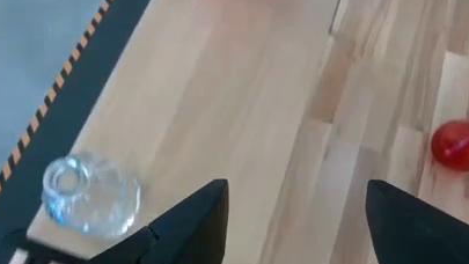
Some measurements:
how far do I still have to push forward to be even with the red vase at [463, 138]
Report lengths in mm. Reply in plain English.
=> 324 millimetres along the approach axis.
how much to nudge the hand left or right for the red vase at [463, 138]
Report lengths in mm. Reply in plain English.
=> 223 millimetres to the right, roughly.
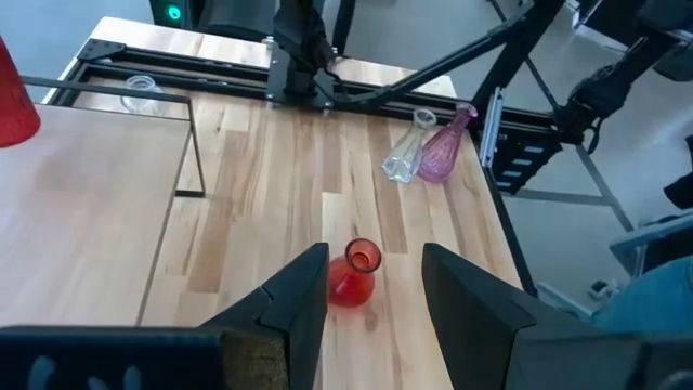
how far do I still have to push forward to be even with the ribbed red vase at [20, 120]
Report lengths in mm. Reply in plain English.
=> 207 millimetres along the approach axis.
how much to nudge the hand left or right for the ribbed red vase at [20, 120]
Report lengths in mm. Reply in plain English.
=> 295 millimetres to the left, roughly.
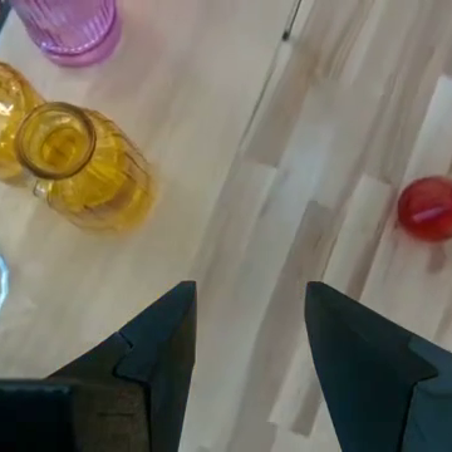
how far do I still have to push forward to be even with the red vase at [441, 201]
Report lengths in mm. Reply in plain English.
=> 268 millimetres along the approach axis.
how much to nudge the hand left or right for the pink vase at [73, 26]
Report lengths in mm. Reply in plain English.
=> 106 millimetres to the left, roughly.
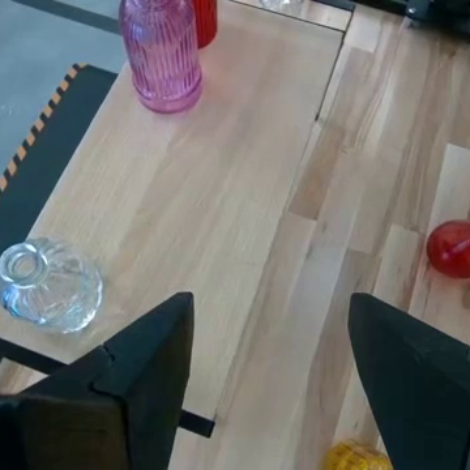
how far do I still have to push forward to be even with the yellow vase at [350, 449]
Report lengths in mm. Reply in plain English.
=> 231 millimetres along the approach axis.
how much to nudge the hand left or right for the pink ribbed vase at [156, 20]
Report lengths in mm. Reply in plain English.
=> 74 millimetres to the left, roughly.
